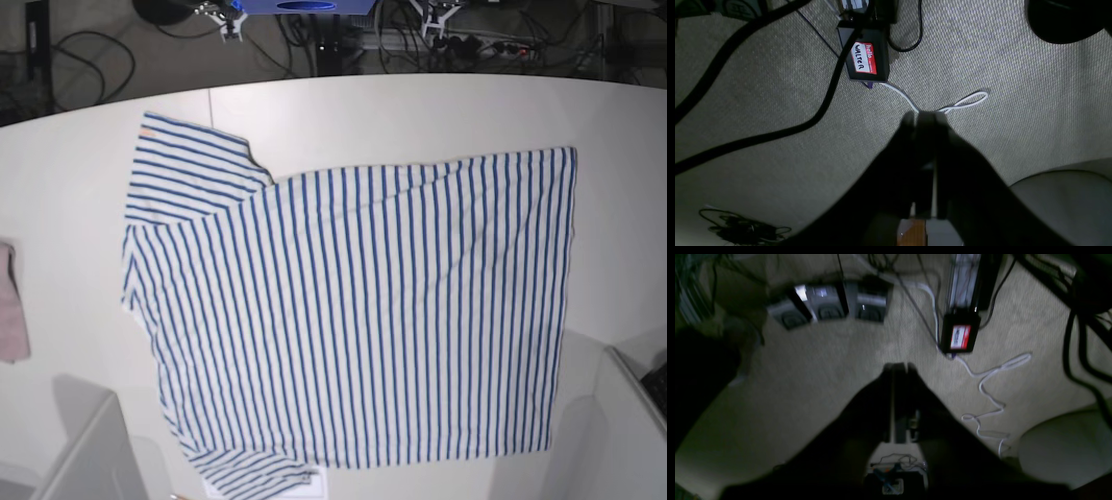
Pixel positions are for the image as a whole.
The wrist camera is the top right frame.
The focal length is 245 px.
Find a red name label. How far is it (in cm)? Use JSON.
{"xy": [865, 58], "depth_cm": 54.8}
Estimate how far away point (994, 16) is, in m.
0.56
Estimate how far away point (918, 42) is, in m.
0.61
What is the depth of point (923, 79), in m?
0.70
